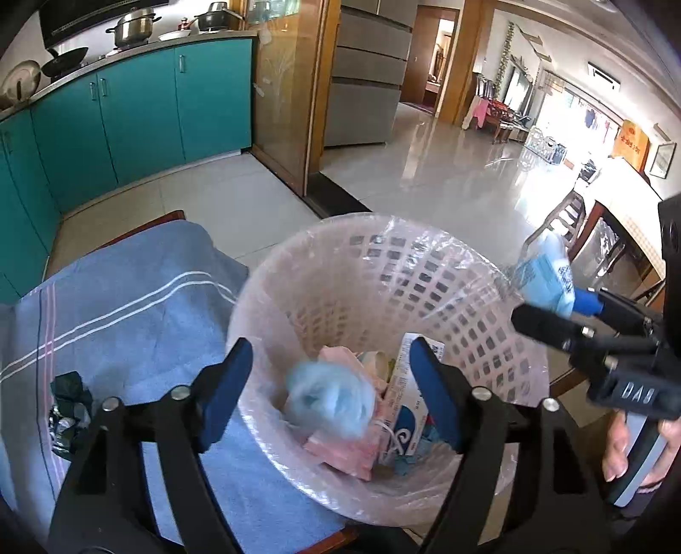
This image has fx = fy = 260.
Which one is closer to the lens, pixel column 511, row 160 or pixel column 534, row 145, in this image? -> pixel column 511, row 160
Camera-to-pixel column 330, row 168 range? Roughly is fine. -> The camera is 1.4 metres from pixel column 330, row 168.
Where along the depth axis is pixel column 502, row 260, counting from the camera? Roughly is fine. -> Around 1.1 metres.
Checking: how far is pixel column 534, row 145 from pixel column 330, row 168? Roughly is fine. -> Estimated: 4.9 metres.
